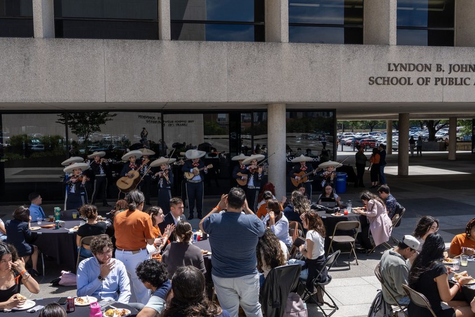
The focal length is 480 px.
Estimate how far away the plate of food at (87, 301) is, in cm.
520.9
